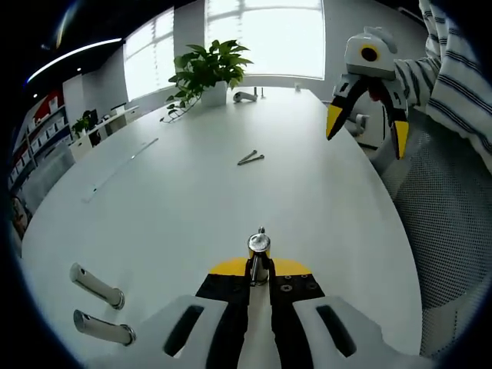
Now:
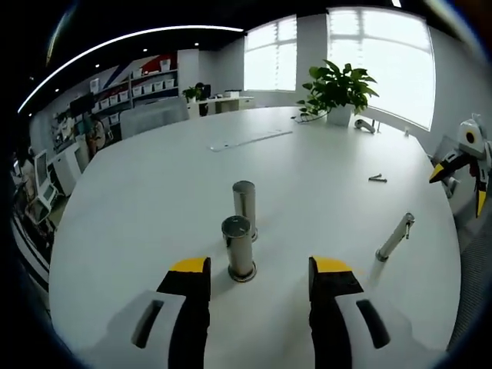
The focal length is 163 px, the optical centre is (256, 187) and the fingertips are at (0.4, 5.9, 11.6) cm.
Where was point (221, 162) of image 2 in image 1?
[93, 211]
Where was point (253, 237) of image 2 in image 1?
[117, 305]
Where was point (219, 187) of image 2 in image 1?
[94, 245]
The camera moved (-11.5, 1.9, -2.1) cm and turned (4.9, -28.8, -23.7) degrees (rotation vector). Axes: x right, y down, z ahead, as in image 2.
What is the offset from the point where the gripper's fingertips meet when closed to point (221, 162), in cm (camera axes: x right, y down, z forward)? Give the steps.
In image 1: (93, 211)
Lens distortion: too large to triangulate
Estimated depth ≈ 32.7 cm
Right of the camera ≈ -7.2 cm
Down from the camera ≈ -5.2 cm
From the fingertips = (right, down, depth) − fingertips = (-7.2, -5.2, 32.7) − (0.4, 5.9, 11.6) = (-7.6, -11.1, 21.1) cm
Is that point where the fingertips would close? no
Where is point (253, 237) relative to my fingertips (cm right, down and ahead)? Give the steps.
In image 1: (117, 305)
Lens distortion: too large to triangulate
Estimated depth ≈ 16.9 cm
Right of the camera ≈ -0.4 cm
Down from the camera ≈ 5.4 cm
From the fingertips = (right, down, depth) − fingertips = (-0.4, 5.4, 16.9) − (0.4, 5.9, 11.6) = (-0.8, -0.5, 5.3) cm
Is that point where the fingertips would close? no
